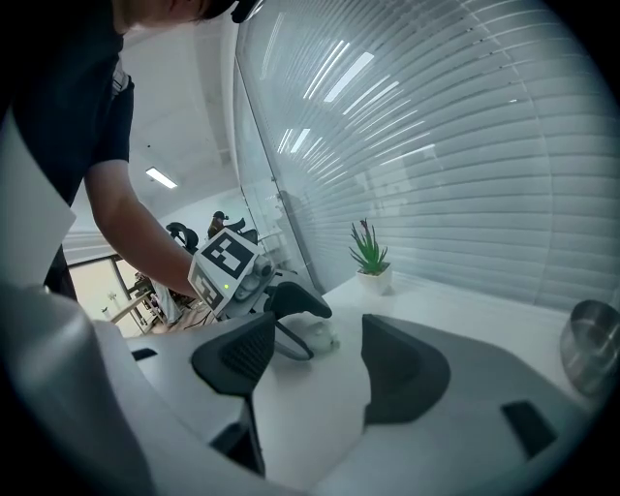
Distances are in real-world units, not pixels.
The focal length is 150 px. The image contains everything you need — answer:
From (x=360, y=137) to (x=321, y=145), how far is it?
0.148m

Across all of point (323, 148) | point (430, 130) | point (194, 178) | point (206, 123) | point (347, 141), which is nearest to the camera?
point (430, 130)

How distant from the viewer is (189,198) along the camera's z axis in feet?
11.612

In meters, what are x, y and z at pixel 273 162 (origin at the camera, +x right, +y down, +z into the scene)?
(-0.220, -0.438, 0.717)

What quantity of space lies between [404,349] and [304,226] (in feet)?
2.209

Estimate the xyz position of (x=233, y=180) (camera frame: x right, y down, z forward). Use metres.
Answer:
(-2.504, -1.949, 4.021)

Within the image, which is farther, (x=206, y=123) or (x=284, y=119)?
(x=206, y=123)

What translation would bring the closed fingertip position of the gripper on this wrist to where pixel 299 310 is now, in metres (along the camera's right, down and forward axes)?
(-0.018, 0.063, 0.130)

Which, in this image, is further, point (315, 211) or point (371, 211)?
point (315, 211)

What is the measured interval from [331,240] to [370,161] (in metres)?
0.317

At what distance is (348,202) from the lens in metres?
0.384

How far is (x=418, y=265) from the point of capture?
26.7 cm

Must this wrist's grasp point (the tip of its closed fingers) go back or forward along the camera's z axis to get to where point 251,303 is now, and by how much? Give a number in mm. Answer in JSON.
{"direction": "forward", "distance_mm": 65}

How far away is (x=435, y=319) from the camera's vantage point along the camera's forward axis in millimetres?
151

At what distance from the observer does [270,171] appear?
2.574ft

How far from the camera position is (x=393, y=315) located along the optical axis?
0.194m

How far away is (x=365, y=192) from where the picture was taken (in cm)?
31.9

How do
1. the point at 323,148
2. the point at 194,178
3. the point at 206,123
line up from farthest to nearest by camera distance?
the point at 194,178 > the point at 206,123 > the point at 323,148

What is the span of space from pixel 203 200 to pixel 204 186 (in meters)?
0.434

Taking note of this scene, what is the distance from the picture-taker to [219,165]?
12.472ft

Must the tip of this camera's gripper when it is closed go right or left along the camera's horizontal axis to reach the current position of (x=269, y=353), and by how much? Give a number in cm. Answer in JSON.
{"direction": "left", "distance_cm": 2.3}

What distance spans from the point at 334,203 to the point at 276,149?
0.456 meters

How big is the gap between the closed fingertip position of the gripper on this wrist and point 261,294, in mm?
106

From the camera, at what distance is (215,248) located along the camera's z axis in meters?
0.161

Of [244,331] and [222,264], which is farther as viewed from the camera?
[222,264]

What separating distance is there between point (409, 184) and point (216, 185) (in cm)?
508.9

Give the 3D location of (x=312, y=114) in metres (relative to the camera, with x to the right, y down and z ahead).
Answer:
(-0.006, -0.369, 0.340)
